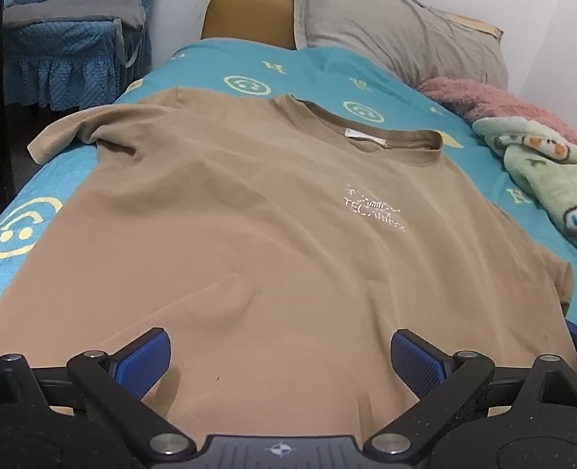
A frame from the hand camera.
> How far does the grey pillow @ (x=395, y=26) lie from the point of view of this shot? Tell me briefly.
The camera is separated from the grey pillow @ (x=395, y=26) by 827 millimetres.
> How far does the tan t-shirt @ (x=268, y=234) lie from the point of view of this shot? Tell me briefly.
The camera is separated from the tan t-shirt @ (x=268, y=234) by 274 millimetres.
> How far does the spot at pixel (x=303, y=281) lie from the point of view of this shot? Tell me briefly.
The camera is separated from the spot at pixel (x=303, y=281) by 252 millimetres.
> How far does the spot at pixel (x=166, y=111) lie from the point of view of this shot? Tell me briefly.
The camera is separated from the spot at pixel (x=166, y=111) by 324 millimetres.
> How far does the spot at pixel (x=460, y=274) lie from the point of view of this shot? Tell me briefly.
The camera is separated from the spot at pixel (x=460, y=274) by 292 millimetres.
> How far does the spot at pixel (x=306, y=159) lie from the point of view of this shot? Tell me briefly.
The camera is separated from the spot at pixel (x=306, y=159) by 371 millimetres.
